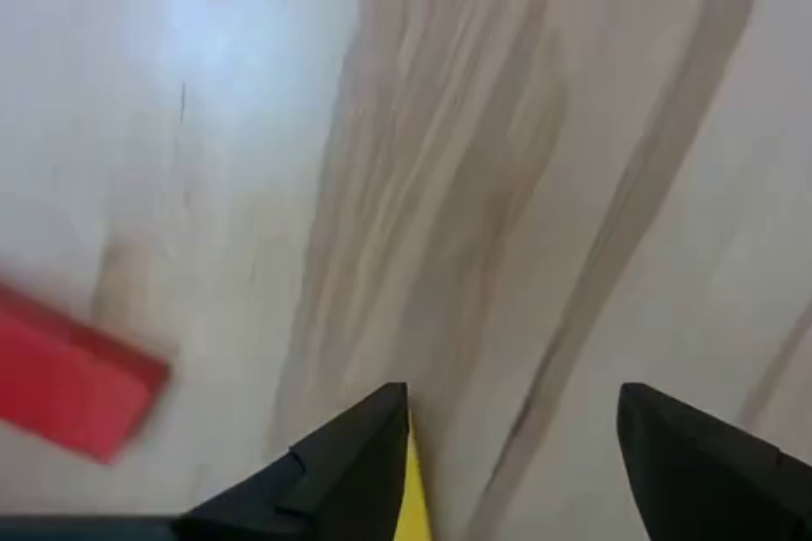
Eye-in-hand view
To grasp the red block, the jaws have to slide left.
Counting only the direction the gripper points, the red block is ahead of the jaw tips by 4 centimeters.
